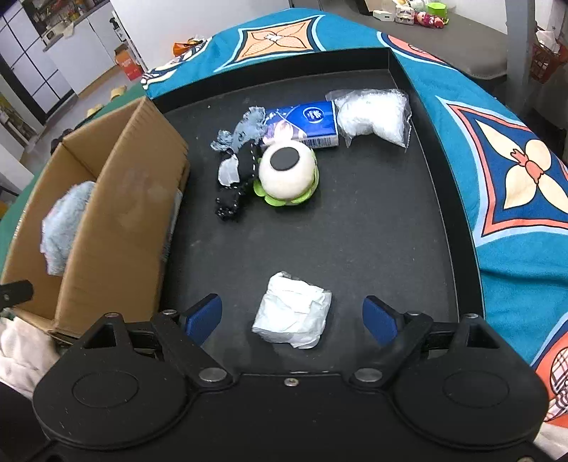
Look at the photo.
Locate a crumpled white tissue wad and estimate the distance from the camera (cm).
Answer: (x=293, y=315), 15 cm
Tell me the distance between the camera and the spot at (x=434, y=230). Report lengths in cm. Number only.
Answer: 18
blue tissue pack visible?
Answer: yes
Please tell me whether the spot at (x=448, y=145) or the box at (x=117, y=220) is farther from the camera.
Answer: spot at (x=448, y=145)
Say the depth of the spot at (x=446, y=53). Report lengths in cm. Number only.
Answer: 32
Find a black tray. Give the pixel, then the depth in cm.
Answer: (x=355, y=231), 19 cm
